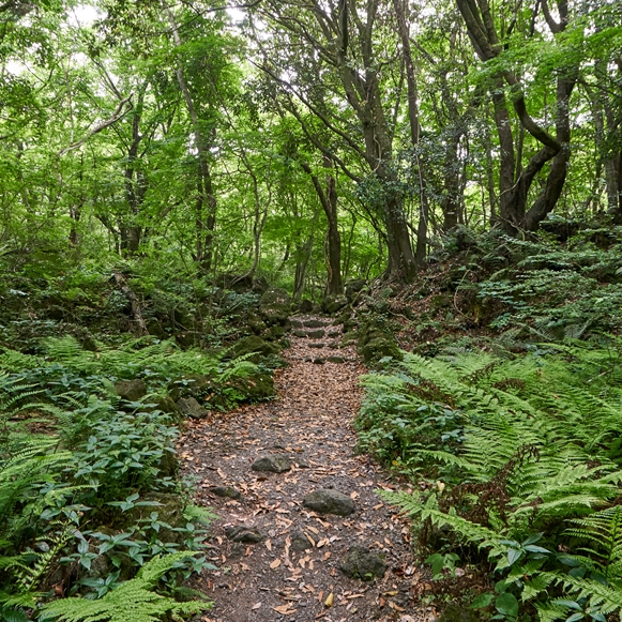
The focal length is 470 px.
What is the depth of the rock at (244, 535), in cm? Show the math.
Edges: (225, 533), (263, 537)
Actual size ~ 29.3 cm
Size in the image = sqrt((263 - 225)**2 + (537 - 533)**2) = 38 px
Depth = focal length * actual size / size in the image = 470 * 29.3 / 38 = 362.4 cm
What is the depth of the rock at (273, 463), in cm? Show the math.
Edges: (251, 464), (291, 464)
Actual size ~ 40.1 cm
Size in the image = 291 - 251 = 40 px
Depth = focal length * actual size / size in the image = 470 * 40.1 / 40 = 471.2 cm
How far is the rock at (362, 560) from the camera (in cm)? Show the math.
Edges: (346, 553), (383, 575)
Actual size ~ 29.8 cm
Size in the image = sqrt((383 - 346)**2 + (575 - 553)**2) = 43 px
Depth = focal length * actual size / size in the image = 470 * 29.8 / 43 = 325.7 cm
